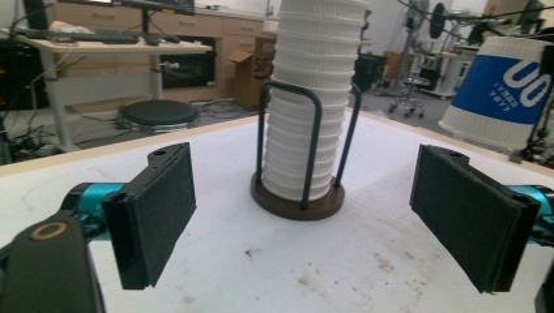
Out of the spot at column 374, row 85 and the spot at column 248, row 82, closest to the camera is the spot at column 248, row 82.
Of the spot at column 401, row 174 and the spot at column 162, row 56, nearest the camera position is the spot at column 401, row 174.
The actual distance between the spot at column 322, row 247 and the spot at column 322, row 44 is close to 0.17 m.
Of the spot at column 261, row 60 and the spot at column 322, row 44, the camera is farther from the spot at column 261, row 60.
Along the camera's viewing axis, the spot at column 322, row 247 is 0.25 m out.
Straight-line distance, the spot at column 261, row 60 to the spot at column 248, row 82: 0.24 m.
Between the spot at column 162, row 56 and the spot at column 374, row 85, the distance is 3.04 m.
